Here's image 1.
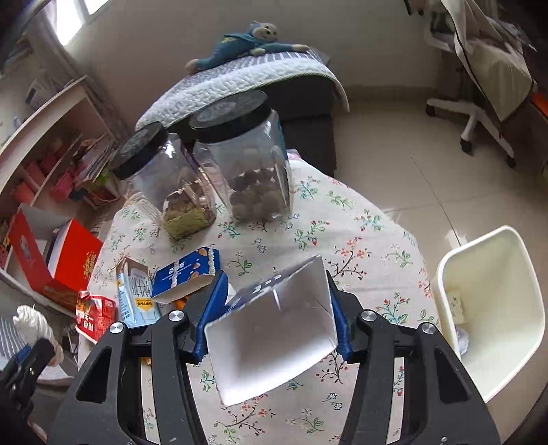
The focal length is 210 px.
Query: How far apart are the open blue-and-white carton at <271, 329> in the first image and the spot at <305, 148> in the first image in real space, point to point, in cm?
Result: 54.7cm
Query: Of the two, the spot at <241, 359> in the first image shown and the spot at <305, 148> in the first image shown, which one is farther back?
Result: the spot at <305, 148> in the first image shown
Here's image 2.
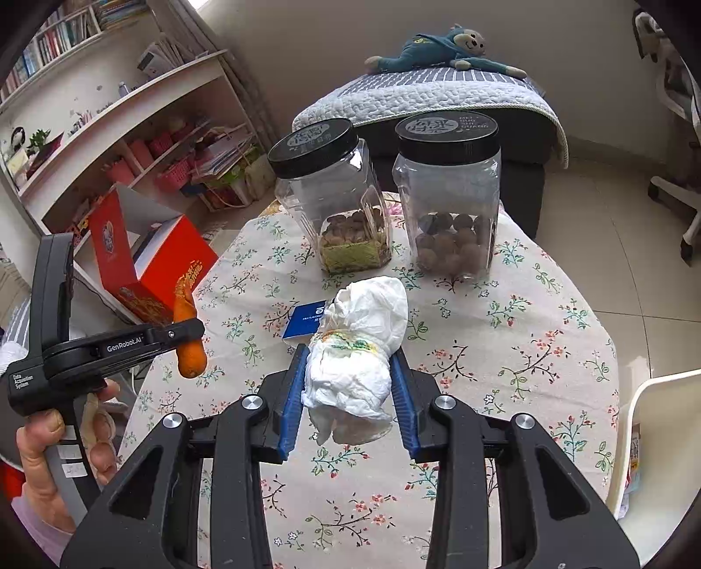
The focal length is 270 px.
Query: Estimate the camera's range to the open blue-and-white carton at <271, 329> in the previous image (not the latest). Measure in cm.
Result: 7.9cm
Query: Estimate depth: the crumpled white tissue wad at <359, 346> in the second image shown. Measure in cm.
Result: 9.9cm
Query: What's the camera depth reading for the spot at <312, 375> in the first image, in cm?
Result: 17.5cm
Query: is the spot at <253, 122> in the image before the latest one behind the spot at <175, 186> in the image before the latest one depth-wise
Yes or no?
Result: no
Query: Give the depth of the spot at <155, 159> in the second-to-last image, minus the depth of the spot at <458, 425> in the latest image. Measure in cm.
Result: 15.0cm
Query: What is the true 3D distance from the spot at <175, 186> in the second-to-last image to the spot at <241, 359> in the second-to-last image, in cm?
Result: 23.5cm
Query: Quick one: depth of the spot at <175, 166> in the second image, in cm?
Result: 96.9cm
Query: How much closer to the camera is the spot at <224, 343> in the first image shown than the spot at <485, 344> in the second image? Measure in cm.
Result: 15.3cm
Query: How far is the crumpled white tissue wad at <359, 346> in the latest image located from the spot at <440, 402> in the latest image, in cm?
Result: 3.7cm
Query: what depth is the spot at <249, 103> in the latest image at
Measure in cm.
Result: 100.6cm
